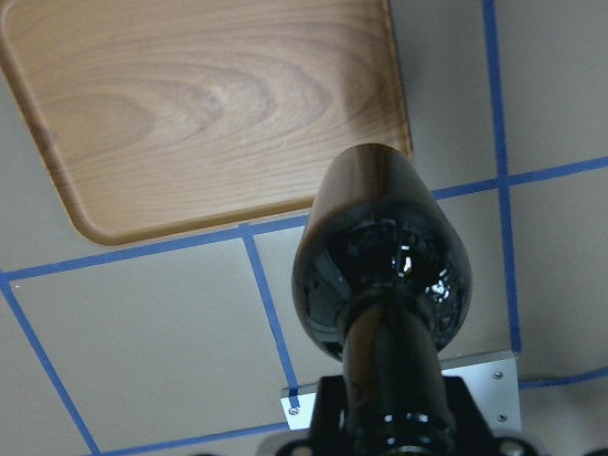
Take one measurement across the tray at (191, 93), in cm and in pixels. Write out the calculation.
Actual span ≈ 31.2 cm
Opposite edges: (26, 120), (395, 54)
Span in the image = sqrt((395 - 26)^2 + (120 - 54)^2) = 375 px
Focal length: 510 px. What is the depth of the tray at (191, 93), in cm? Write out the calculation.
Distance from the camera = focal length * actual span / span in the image = 510 * 31.2 / 375 = 42.4 cm
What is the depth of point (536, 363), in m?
0.55
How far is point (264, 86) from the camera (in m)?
0.42
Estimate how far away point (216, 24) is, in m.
0.40
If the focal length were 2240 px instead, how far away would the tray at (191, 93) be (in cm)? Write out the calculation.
Distance from the camera = focal length * actual span / span in the image = 2240 * 31.2 / 375 = 186.4 cm
